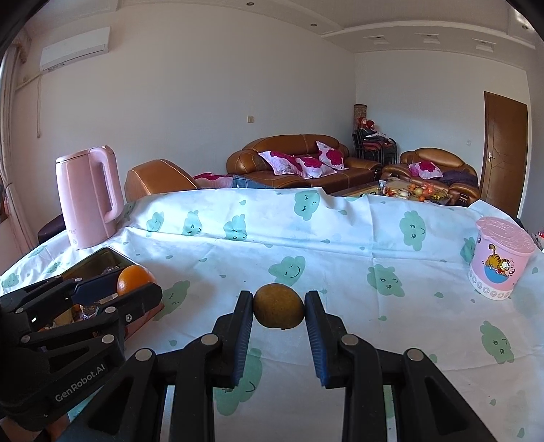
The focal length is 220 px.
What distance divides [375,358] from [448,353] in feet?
0.536

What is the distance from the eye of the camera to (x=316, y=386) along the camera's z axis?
0.132 m

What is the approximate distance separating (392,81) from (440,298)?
4.491 metres

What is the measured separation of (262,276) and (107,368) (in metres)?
0.220

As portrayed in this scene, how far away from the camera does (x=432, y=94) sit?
8.577ft

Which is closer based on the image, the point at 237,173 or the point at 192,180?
the point at 192,180

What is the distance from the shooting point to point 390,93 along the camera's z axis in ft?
10.631

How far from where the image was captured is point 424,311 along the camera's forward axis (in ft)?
0.597

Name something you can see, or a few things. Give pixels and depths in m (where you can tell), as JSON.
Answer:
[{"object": "dull yellow-brown fruit", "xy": [279, 306], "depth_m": 0.107}, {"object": "pink lidded cup", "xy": [500, 258]}]

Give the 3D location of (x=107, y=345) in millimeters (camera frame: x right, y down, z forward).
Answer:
(-76, 54, 67)

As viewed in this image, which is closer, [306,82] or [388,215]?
[388,215]

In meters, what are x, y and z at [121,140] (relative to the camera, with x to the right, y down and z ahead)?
(-1.492, -0.837, 1.737)

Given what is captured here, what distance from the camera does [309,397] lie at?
12.3cm

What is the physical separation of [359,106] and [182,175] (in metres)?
4.024

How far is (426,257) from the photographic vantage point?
0.879 feet

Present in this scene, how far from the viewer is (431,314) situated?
0.581ft

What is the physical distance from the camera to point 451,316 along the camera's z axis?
0.547 feet

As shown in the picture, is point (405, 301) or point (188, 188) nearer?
point (405, 301)
